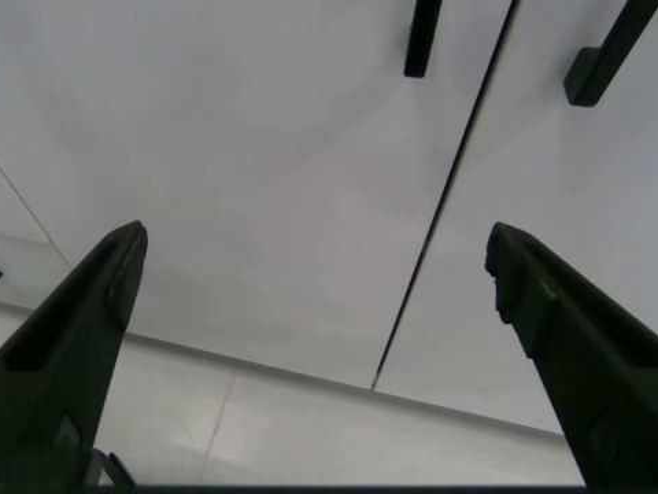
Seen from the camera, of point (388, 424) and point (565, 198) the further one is point (388, 424).
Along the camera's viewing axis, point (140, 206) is 39.6cm out.
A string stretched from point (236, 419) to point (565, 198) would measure 52.9cm.
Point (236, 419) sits 63.9cm from the camera.
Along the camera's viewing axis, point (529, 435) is 63.1cm out.
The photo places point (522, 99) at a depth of 24.4cm.
